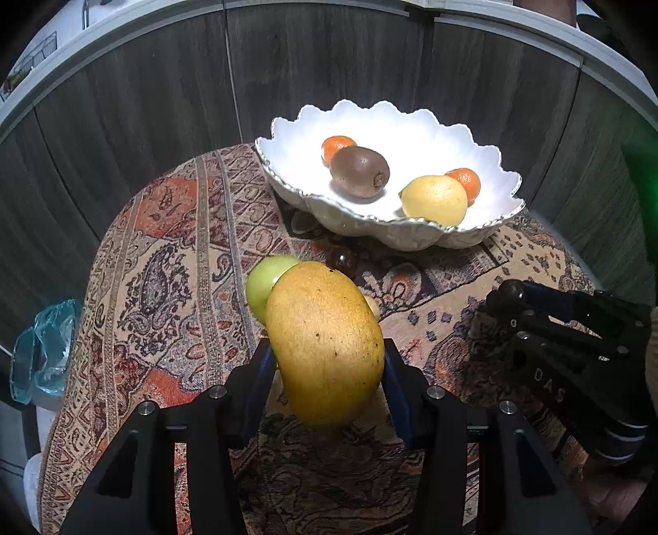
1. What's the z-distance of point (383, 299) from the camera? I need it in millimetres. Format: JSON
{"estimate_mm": 190}
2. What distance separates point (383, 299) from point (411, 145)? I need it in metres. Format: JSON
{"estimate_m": 0.252}
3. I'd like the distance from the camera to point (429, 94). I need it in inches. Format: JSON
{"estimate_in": 17.9}
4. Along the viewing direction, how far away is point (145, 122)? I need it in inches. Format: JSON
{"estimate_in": 12.0}
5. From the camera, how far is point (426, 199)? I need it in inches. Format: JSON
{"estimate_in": 7.7}
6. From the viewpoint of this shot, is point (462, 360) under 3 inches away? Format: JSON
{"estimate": false}
